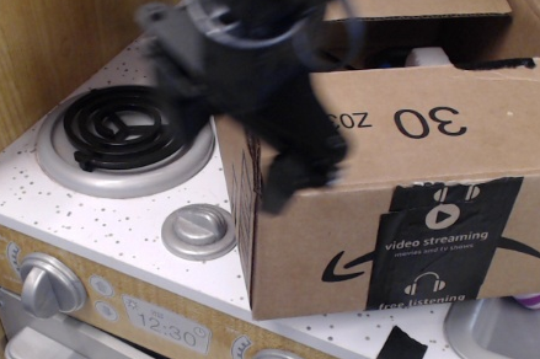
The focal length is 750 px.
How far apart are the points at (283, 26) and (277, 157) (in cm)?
6.5
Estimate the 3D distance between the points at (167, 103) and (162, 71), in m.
0.018
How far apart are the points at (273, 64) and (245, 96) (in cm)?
1.6
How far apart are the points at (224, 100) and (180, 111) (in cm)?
5.6
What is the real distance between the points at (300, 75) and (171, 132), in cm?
8.1
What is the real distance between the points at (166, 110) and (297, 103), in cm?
7.0
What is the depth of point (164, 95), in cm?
32.4
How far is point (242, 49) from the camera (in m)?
0.249
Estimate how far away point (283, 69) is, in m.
0.287
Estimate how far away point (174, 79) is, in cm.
31.7
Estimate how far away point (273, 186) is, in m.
0.315
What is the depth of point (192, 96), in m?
0.343
